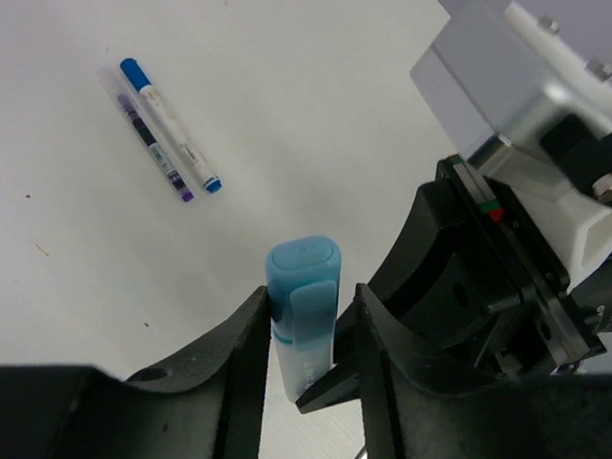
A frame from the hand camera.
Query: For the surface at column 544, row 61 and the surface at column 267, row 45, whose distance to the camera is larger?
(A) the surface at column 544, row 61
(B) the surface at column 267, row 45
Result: B
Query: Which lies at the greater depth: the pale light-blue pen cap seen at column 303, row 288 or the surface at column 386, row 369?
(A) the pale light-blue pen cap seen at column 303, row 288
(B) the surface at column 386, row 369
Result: A
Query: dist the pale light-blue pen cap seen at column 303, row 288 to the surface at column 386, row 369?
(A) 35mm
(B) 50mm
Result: B
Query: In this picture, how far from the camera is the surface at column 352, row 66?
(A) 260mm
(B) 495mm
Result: B
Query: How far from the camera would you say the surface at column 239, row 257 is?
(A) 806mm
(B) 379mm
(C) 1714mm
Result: B
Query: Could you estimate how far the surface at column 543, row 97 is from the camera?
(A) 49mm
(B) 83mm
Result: B
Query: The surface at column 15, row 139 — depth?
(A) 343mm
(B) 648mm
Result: A
